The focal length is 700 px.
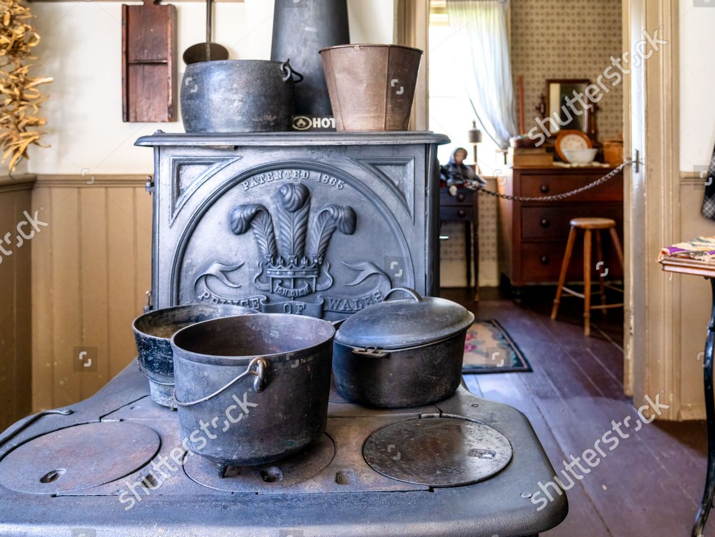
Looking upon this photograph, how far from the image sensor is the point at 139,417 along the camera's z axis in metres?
1.49

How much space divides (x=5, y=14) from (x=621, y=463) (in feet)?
8.23

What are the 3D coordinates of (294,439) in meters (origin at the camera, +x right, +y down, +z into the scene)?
(-0.11, 0.29, 1.19)

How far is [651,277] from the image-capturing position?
8.76ft

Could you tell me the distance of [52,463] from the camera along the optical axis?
50.1 inches

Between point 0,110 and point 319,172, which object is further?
point 0,110

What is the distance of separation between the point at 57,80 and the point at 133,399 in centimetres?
148

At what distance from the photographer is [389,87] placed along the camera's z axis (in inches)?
69.6

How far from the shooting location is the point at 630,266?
290cm

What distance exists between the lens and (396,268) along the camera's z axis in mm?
1841

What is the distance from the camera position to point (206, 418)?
45.5 inches

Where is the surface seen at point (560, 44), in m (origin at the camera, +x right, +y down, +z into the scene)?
(1.59, -1.75, 5.37)

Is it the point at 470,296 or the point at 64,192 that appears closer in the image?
the point at 64,192

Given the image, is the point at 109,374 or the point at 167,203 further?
the point at 109,374

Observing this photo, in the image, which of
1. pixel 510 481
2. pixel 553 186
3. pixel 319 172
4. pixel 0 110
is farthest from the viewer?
pixel 553 186

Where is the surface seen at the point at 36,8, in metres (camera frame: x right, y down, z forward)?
(-1.14, -0.92, 2.54)

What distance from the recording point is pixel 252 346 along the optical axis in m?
1.48

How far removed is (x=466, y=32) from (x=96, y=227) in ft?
11.8

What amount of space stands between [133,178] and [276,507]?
180cm

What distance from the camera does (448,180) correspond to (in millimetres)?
4897

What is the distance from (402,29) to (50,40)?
4.25ft

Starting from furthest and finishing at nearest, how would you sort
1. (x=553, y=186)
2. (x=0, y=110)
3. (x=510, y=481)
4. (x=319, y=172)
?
(x=553, y=186) > (x=0, y=110) > (x=319, y=172) > (x=510, y=481)

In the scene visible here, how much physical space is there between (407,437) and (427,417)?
12cm
